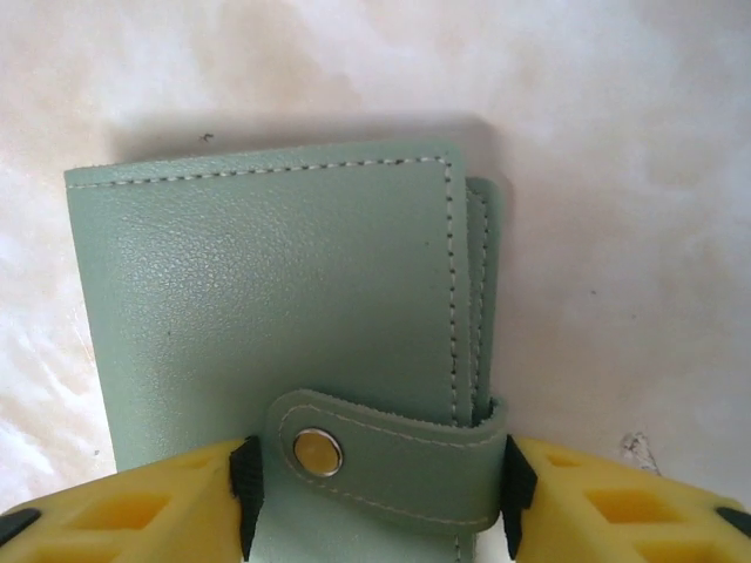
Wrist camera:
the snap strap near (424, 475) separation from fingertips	0.6 inches
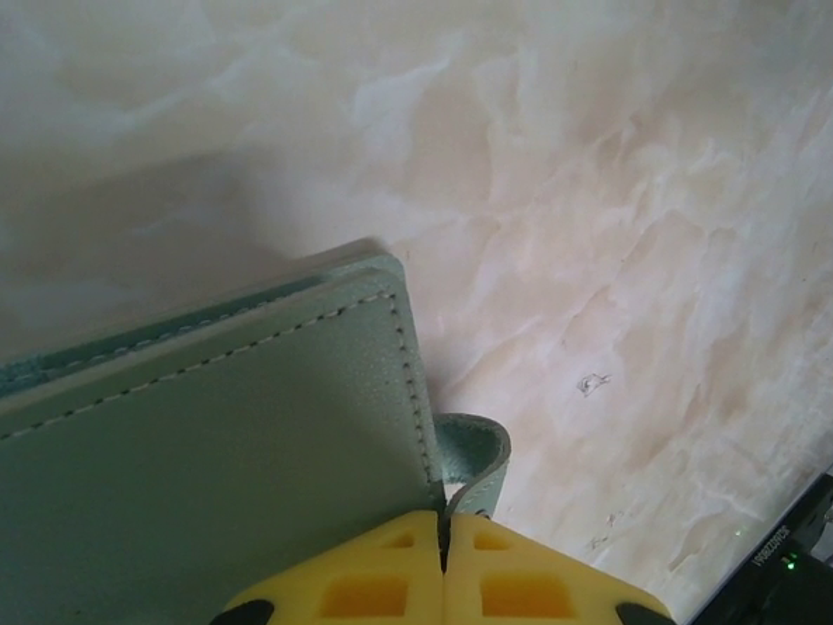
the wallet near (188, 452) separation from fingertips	1.8 inches
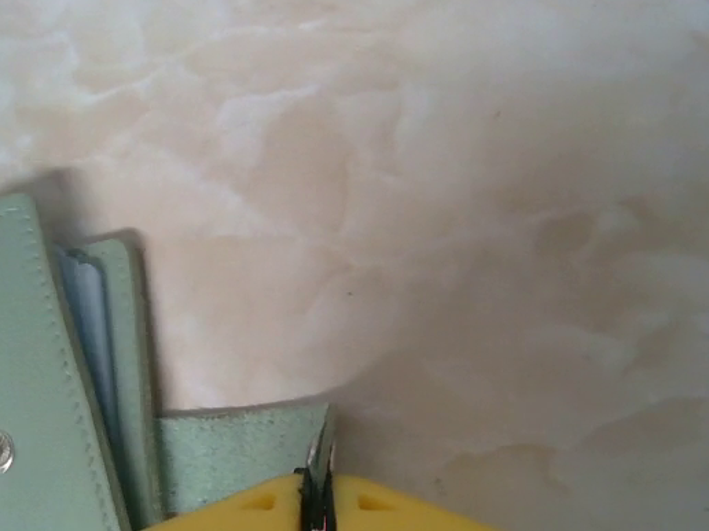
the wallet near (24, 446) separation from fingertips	2.7 inches
